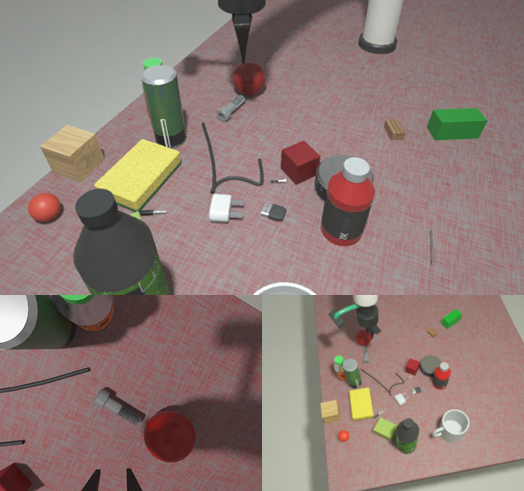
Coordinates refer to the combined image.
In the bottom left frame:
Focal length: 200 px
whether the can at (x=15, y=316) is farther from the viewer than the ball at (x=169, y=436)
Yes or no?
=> no
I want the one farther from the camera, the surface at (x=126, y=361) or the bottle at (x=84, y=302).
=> Probably the surface at (x=126, y=361).
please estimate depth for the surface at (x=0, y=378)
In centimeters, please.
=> 25.5 centimeters or so.
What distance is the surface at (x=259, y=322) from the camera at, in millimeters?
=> Looks like 267 millimeters.
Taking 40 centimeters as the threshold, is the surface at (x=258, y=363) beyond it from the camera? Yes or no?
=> no
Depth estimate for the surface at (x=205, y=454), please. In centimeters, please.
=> I'd estimate 30.5 centimeters.
